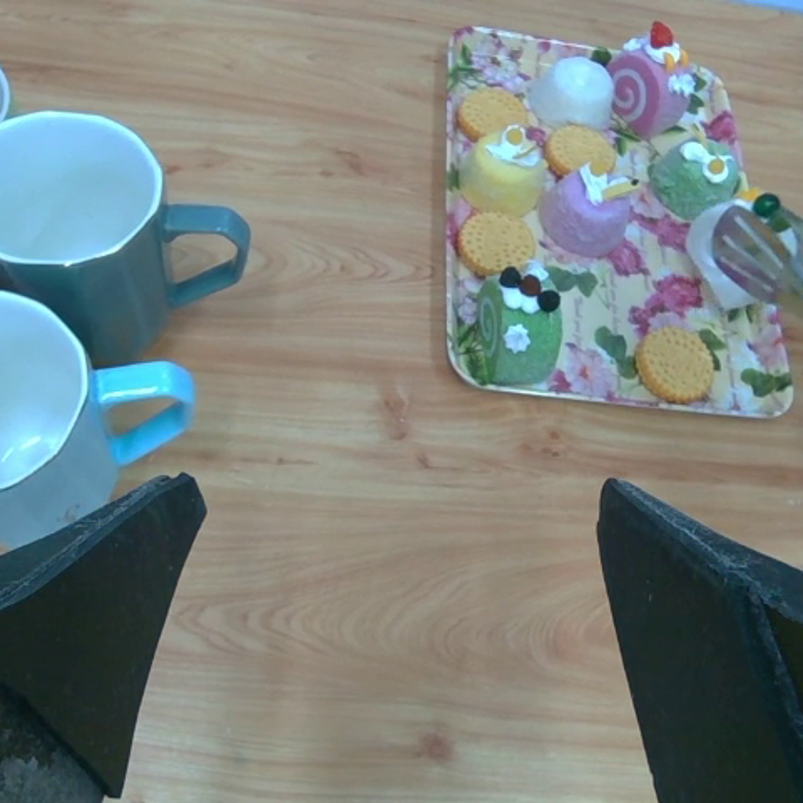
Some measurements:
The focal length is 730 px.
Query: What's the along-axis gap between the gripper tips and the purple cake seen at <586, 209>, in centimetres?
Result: 29.4
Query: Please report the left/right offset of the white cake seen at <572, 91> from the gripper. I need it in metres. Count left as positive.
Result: -0.120
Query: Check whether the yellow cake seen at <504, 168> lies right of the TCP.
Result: Yes
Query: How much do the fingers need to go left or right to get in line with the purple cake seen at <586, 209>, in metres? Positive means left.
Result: -0.117
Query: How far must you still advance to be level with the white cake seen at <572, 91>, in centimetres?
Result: 39.8
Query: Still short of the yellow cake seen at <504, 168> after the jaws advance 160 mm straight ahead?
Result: Yes
